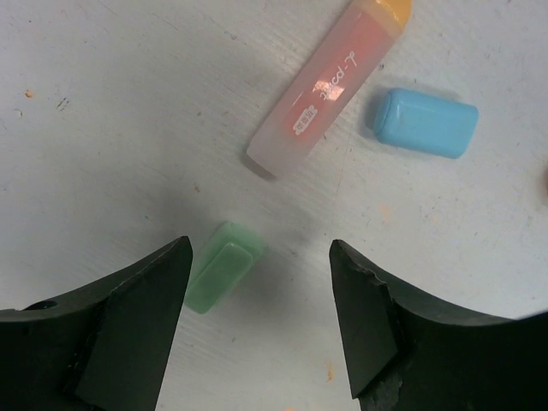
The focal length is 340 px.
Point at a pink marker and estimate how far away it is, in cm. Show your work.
Position in the image: (330, 81)
Opposite edges: (307, 62), (352, 97)
Span in pixels = sqrt((352 - 307)^2 + (97 - 62)^2) = 57 px
Real span ≈ 2.4 cm
Distance from the camera = focal length * real span / span in pixels = 340 * 2.4 / 57 = 14.3 cm
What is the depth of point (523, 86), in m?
0.153
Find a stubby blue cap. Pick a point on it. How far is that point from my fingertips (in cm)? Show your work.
Where the fingertips would meet: at (259, 248), depth ≈ 14.9 cm
Stubby blue cap: at (425, 122), depth ≈ 13.8 cm
Forward = object depth - fingertip depth = 13.8 - 14.9 = -1.1 cm
Right of the fingertips ≈ 6.9 cm
Down from the fingertips ≈ -5.3 cm
Total distance = sqrt(forward^2 + right^2 + down^2) = sqrt((-1.1)^2 + 6.9^2 + (-5.3)^2) = 8.8 cm
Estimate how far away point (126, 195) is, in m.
0.157
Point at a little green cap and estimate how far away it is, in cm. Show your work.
Position in the image: (221, 265)
Opposite edges: (186, 306), (249, 230)
Span in pixels = sqrt((249 - 186)^2 + (306 - 230)^2) = 99 px
Real span ≈ 4.7 cm
Distance from the camera = focal length * real span / span in pixels = 340 * 4.7 / 99 = 16.1 cm
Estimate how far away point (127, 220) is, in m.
0.161
